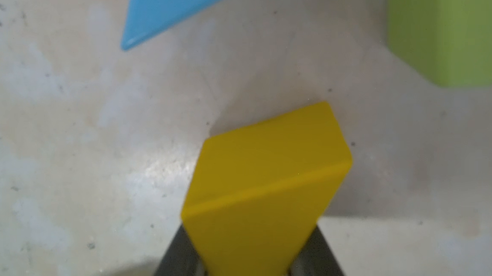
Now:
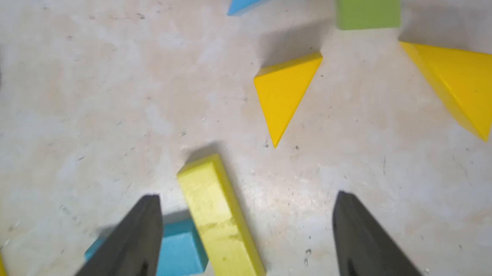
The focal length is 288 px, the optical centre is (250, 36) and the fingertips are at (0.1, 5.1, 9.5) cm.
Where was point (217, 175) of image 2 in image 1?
out of view
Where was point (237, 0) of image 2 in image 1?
[139, 12]
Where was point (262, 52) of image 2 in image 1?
[225, 101]
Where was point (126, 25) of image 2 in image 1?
out of view
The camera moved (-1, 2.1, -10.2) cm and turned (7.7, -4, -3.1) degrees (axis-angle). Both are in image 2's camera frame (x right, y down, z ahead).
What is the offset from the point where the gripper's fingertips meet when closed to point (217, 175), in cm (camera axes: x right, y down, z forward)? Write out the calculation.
Match in image 1: out of view, so can't triangulate
Depth by eye ≈ 18.8 cm
Right of the camera ≈ -2.1 cm
Down from the camera ≈ 8.4 cm
From the fingertips = (right, down, depth) - fingertips = (-2.1, 8.4, 18.8) - (0.1, 5.1, 9.5) = (-2.2, 3.3, 9.3) cm
Between the fingers? no
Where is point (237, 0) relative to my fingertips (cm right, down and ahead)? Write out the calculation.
Match in image 1: (139, 12)
Lens distortion: small
Corrected for the turn = (139, 12) rotated by (-7.7, 4, 3.1) degrees = (162, 46)
Parallax in x = 162 - 237 = -75 px
Pixels from centre = 162 - 250 = -88 px
Depth = (focal length × move right - pixels from centre × move ahead) / parallax = (288 × (-1) - (-88) × (-10.2)) / (-75) = (-288 - 897.6) / (-75) = -1185.6 / (-75) = 15.8 cm
Right of the camera = (x - centre x) × depth / focal length = (237 - 250) × 15.8 / 288 = -0.7 cm
Down from the camera = (y - centre y) × depth / focal length = (0 - 36) × 15.8 / 288 = -2.0 cm
From the fingertips = (right, down, depth) - fingertips = (-0.7, -2.0, 15.8) - (0.1, 5.1, 9.5) = (-0.8, -7.1, 6.3) cm
Between the fingers? no
